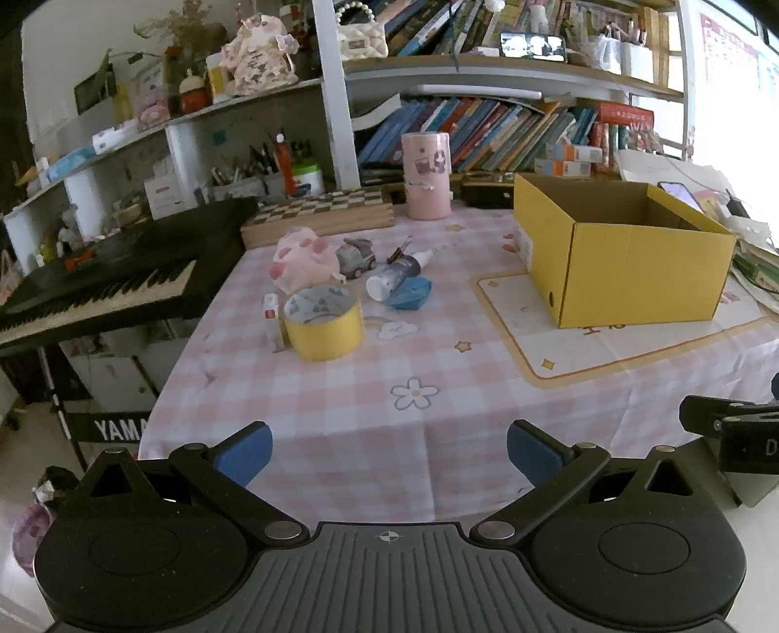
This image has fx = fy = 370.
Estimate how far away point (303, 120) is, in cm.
85.7
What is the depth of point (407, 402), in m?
0.300
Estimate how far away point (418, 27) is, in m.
0.576
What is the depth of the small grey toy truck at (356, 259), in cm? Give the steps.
True size ≈ 5.2 cm
Opposite edges: (351, 238), (360, 274)
Size in the image = √((360 - 351)² + (274 - 238)²) = 37 px
Depth = focal length × true size / size in the image = 370 × 5.2 / 37 = 52.0 cm
